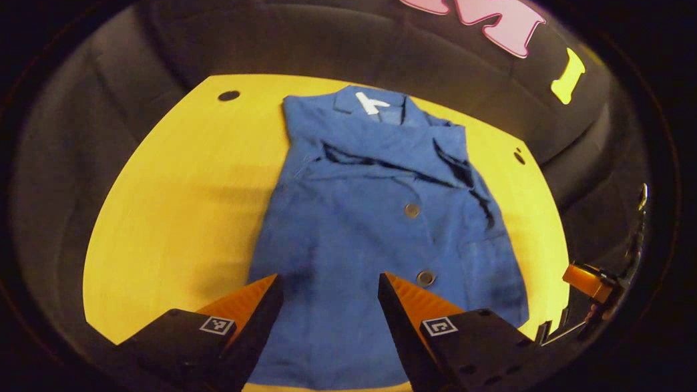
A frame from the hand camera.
As far as I can tell, the counter near (184, 185) is twenty-seven centimetres from the camera.
The Euclidean distance from the blue garment near (370, 239) to the counter near (184, 185) measures thirty centimetres.
The depth of the spot at (449, 239) is twenty-nine centimetres.
The range from the camera to the spot at (223, 220) is twenty-six centimetres.
In this image, the depth of the blue garment near (370, 239) is roughly twenty-seven centimetres.
Between the spot at (223, 209) and the spot at (360, 158), the object deeper in the scene is the spot at (360, 158).
The Euclidean distance from the spot at (223, 209) to the spot at (503, 212) measures fifty-one centimetres.
The vector from the spot at (223, 220) to the spot at (338, 161) has a length of twenty centimetres.
